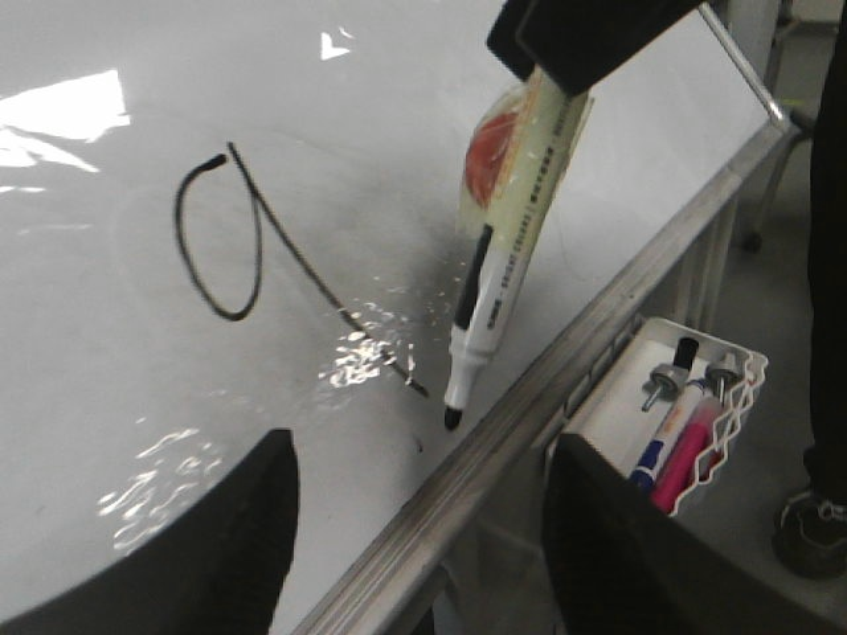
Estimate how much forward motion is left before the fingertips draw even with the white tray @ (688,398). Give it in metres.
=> 0.338
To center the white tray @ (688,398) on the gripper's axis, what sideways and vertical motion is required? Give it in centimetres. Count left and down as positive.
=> -20.6, 17.9
